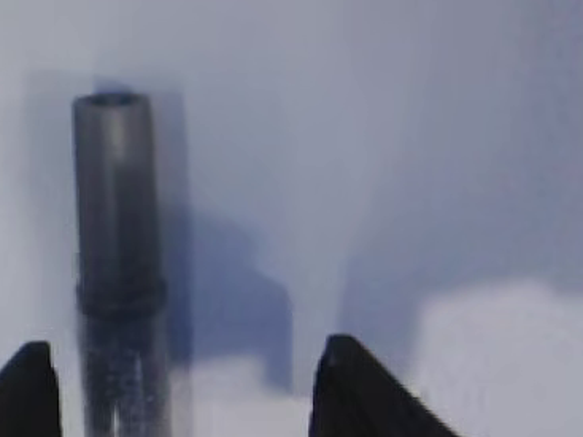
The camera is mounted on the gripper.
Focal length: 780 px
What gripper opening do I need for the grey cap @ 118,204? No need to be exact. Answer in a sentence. I'd put it at 1 centimeter.
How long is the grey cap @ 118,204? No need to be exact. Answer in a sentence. My estimate is 3 centimeters.
